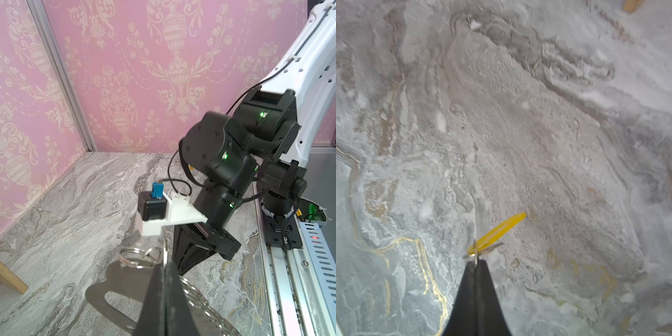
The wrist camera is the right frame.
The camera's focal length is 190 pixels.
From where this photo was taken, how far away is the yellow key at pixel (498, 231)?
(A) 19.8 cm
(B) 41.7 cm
(A)
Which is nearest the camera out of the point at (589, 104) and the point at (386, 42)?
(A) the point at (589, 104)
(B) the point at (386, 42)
(A)
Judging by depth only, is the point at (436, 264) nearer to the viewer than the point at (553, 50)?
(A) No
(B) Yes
(B)
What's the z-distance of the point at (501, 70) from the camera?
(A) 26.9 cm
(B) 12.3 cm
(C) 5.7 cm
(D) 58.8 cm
(A)
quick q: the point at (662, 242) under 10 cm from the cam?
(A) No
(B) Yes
(A)
